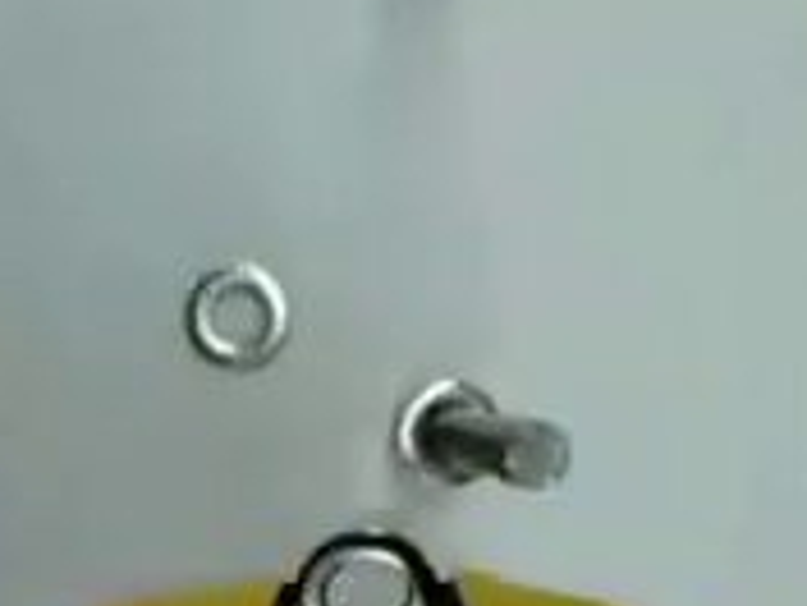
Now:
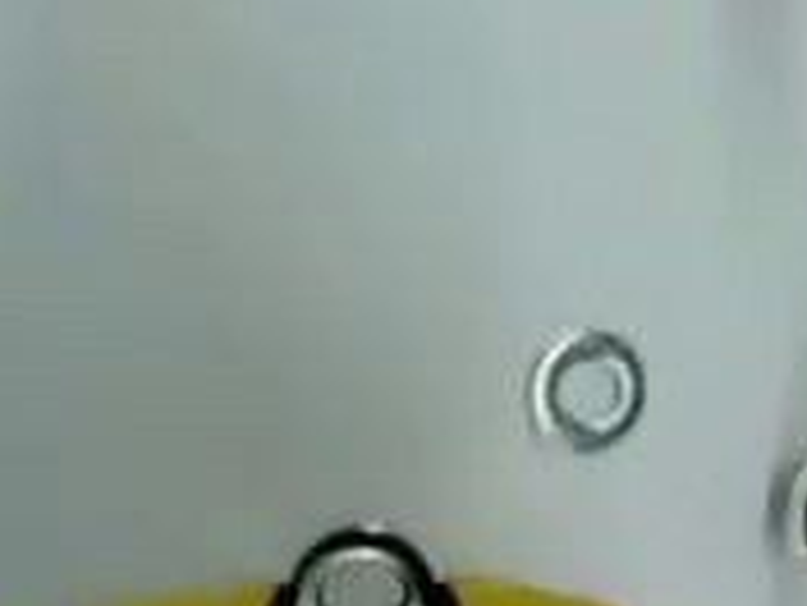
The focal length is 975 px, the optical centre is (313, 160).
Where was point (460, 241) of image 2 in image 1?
[139, 183]
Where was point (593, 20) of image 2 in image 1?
out of view
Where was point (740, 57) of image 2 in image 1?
[405, 29]
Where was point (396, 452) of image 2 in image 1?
[81, 356]
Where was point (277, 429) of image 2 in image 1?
out of view
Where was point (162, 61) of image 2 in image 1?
out of view
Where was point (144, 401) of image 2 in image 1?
out of view
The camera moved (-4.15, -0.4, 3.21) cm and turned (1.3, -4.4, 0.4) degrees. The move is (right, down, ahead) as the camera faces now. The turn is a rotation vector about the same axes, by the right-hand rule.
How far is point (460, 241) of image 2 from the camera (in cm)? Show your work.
Match in image 1: (139, 183)
Lens distortion: small
Without the rotation = (139, 183) rotated by (-1.3, 4.4, -0.4) degrees = (215, 206)
Disparity in x = 215 - 460 = -245 px
Pixels from centre = 215 - 313 = -98 px
Depth = (focal length * move right - pixels from centre * move ahead) / disparity = (975 * (-4.15) - (-98) * 3.21) / (-245) = (-4046.25 - (-314.58)) / (-245) = -3731.67 / (-245) = 15.2 cm
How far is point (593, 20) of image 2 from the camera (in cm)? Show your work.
Match in image 1: out of view, so can't triangulate
Depth by eye ≈ 15.9 cm
